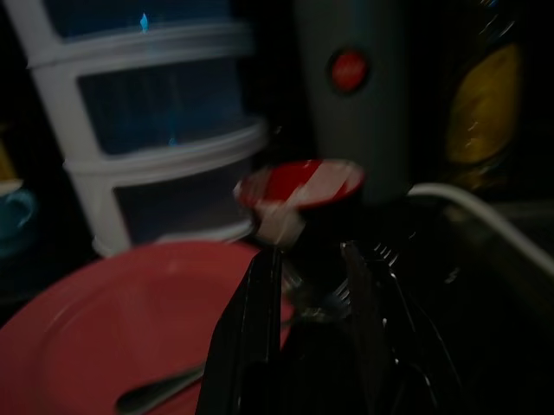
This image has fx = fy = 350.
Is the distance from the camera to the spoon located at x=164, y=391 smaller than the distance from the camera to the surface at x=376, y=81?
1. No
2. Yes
2. Yes
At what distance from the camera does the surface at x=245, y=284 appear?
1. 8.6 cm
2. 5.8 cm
1. 8.6 cm
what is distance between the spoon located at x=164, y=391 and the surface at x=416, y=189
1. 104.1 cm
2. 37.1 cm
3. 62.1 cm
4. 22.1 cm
2. 37.1 cm
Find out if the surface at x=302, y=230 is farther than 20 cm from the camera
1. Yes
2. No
1. Yes
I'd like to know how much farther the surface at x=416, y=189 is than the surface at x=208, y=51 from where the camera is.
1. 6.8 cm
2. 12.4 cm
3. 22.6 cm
2. 12.4 cm
